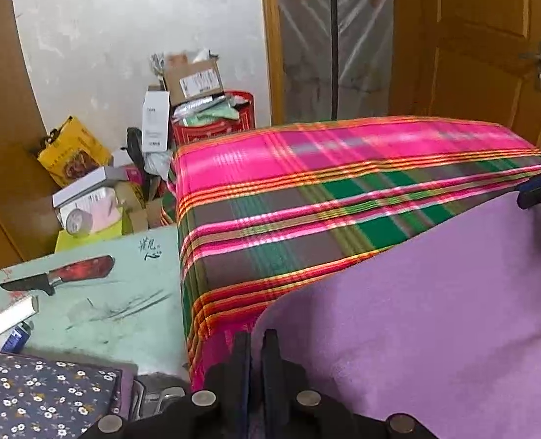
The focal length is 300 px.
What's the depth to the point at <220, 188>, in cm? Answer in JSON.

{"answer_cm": 31.8}

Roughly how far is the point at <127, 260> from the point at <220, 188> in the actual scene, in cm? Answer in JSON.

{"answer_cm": 21.0}

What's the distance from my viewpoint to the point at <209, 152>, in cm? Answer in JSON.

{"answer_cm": 39.3}

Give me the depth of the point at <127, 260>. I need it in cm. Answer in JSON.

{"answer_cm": 41.4}

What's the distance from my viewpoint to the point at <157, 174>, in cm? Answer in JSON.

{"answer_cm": 112.2}

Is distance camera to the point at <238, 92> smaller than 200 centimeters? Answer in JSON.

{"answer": true}

